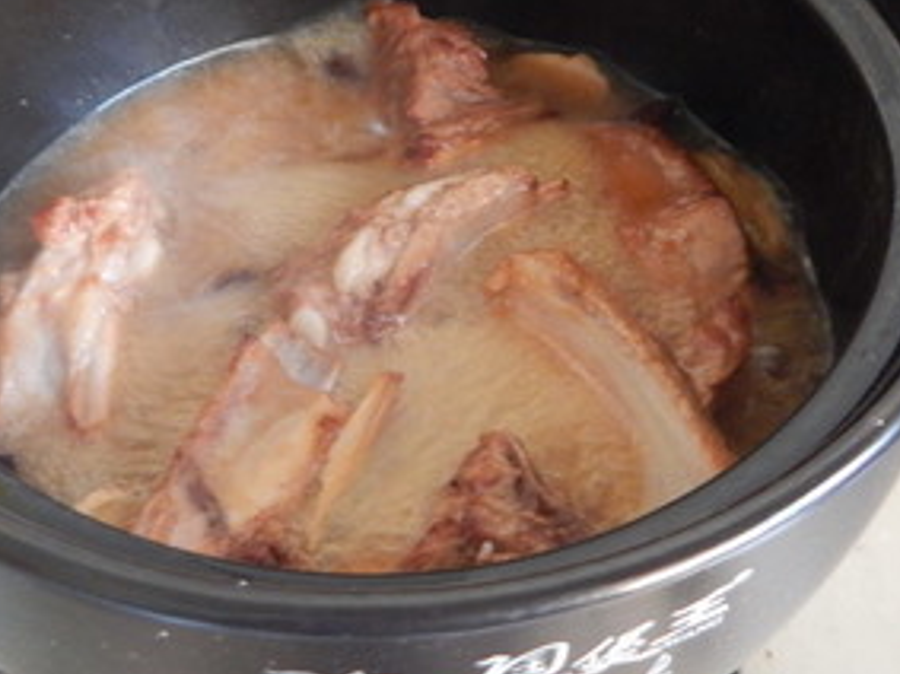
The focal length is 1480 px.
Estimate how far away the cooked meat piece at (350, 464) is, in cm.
26.6
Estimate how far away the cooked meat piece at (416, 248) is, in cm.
29.5
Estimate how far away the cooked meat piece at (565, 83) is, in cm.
33.4
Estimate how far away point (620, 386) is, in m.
0.275
